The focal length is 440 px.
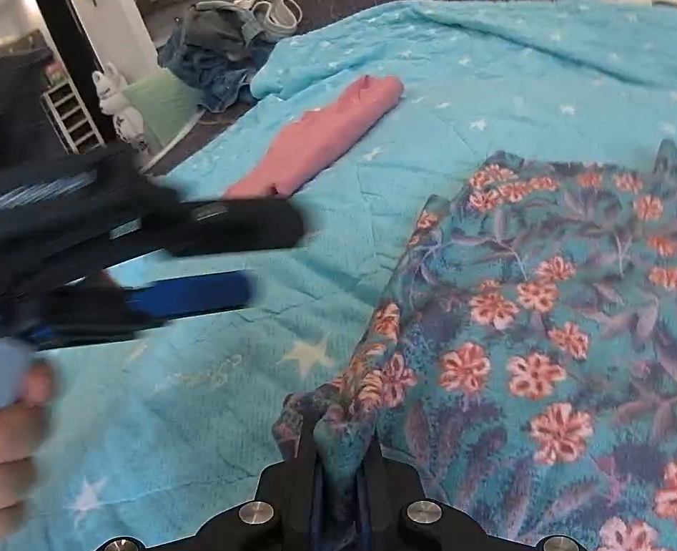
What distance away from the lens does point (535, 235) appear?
0.622 ft

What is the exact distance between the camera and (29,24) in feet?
9.214

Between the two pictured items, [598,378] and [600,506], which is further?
[598,378]

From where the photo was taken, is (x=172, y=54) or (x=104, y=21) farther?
(x=104, y=21)

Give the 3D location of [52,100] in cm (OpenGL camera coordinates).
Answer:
(-252.2, 161.6, -311.8)

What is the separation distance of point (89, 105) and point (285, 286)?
3850 mm

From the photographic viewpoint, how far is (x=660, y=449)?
0.318 feet

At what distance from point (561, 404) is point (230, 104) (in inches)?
44.34

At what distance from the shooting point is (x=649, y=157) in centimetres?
23.2

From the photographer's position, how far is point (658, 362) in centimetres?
11.9

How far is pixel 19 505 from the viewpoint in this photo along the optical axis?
0.110 meters

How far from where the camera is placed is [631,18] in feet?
1.792

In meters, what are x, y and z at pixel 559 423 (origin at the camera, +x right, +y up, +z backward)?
(0.066, -0.043, -0.115)

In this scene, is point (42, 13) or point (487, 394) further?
point (42, 13)

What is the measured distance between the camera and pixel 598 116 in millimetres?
296

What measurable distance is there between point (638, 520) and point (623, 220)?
14.6cm

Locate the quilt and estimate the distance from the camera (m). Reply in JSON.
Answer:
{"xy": [208, 378], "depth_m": 0.190}

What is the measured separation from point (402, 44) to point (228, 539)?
3.117 ft
